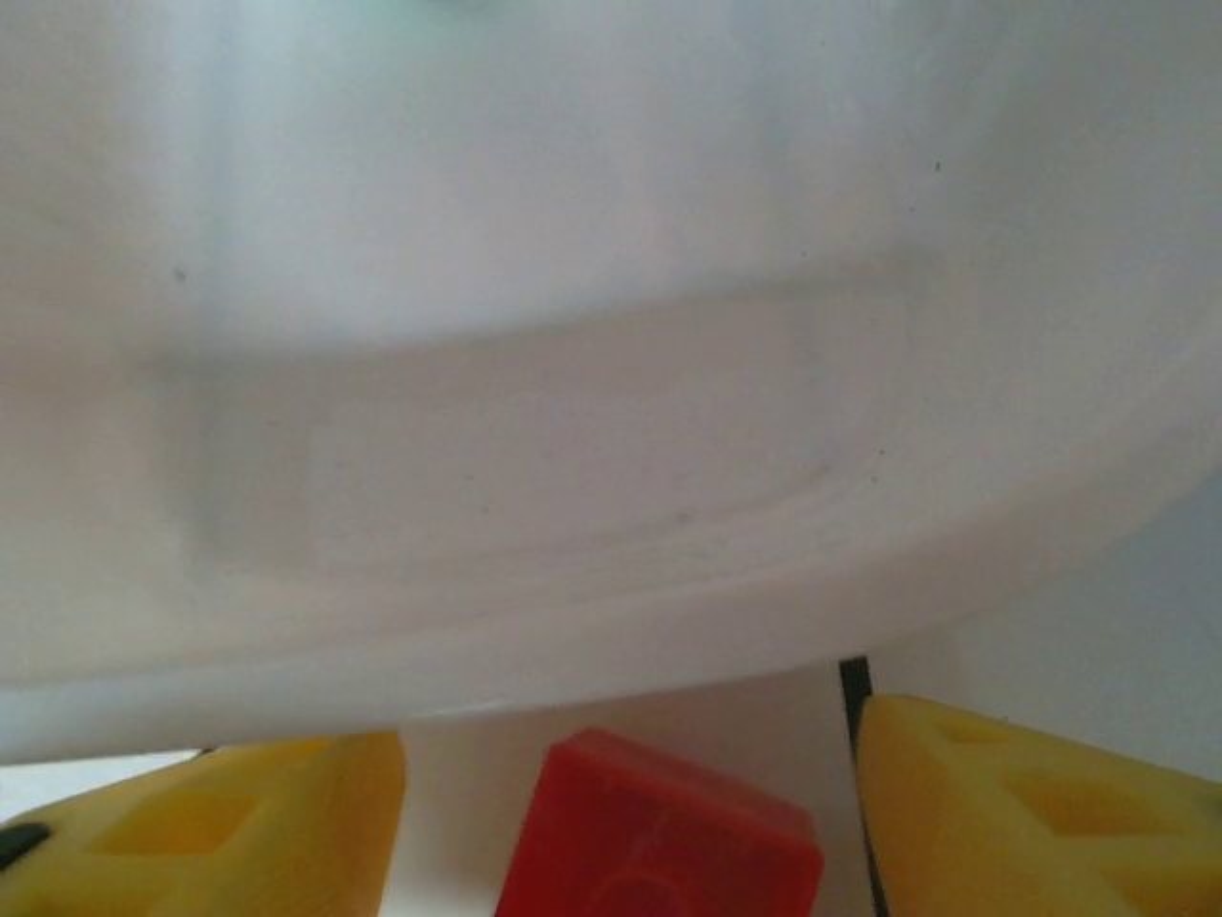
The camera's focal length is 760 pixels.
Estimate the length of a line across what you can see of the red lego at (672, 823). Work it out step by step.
Actual size ~ 3.5 cm
Opposite edges: (524, 823), (812, 823)
Size in the image = 812 - 524 = 288 px
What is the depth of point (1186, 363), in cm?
10.2
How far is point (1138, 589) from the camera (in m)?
0.099
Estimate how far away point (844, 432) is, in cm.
10.8
